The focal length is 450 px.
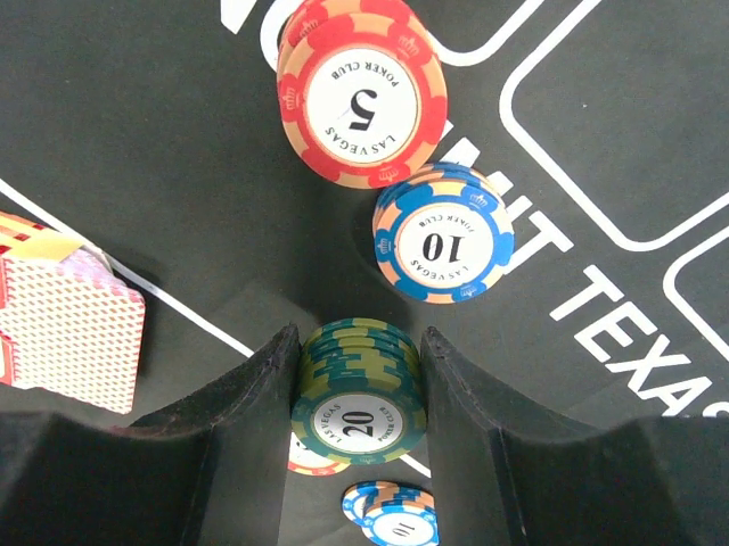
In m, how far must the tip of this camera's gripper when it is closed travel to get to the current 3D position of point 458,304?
0.036

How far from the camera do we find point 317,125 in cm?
10.8

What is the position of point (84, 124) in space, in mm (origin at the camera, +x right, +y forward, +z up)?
(-86, 135, 47)

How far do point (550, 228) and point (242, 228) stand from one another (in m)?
0.098

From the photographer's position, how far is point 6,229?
149 millimetres

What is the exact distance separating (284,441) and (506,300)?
8.5 cm

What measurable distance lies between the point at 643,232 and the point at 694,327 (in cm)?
4.4

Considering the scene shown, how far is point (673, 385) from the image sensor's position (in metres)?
0.164

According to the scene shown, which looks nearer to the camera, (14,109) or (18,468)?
(18,468)

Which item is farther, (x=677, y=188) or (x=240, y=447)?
(x=677, y=188)

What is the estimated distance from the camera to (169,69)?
124mm

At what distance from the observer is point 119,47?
0.400 feet

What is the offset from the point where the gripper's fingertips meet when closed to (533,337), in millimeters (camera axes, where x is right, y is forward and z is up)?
(62, 10, -2)

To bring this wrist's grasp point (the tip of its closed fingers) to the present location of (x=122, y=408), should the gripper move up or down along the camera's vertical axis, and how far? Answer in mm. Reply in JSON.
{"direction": "down", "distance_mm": 34}

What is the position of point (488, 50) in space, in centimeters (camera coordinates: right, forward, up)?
(3.1, 11.3, 5.8)

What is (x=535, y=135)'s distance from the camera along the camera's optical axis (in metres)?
0.122

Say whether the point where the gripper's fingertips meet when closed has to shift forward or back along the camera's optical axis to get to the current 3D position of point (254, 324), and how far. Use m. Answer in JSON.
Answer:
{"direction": "forward", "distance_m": 0.021}

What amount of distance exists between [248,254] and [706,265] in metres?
0.147

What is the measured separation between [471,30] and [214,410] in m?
0.105

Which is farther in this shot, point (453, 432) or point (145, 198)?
point (145, 198)

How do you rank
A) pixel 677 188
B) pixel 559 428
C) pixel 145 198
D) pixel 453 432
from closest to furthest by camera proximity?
pixel 559 428 → pixel 453 432 → pixel 677 188 → pixel 145 198

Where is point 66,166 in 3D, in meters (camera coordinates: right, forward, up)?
(-0.097, 0.143, 0.036)

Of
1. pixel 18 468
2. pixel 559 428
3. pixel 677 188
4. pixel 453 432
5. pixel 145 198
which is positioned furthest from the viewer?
pixel 145 198

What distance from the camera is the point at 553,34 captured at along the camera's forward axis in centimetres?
10.9

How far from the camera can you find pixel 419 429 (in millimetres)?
132

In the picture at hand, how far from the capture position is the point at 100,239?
157 mm
